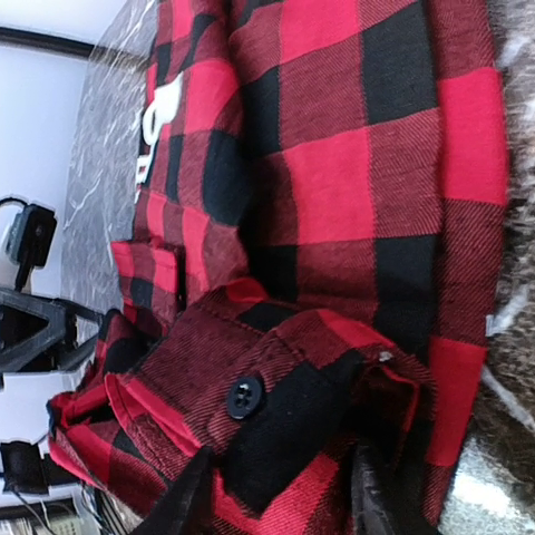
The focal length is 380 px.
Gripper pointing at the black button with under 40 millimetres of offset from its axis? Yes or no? Yes.
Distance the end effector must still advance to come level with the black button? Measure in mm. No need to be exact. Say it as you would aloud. Ten millimetres.
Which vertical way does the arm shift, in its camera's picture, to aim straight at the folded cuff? Up.
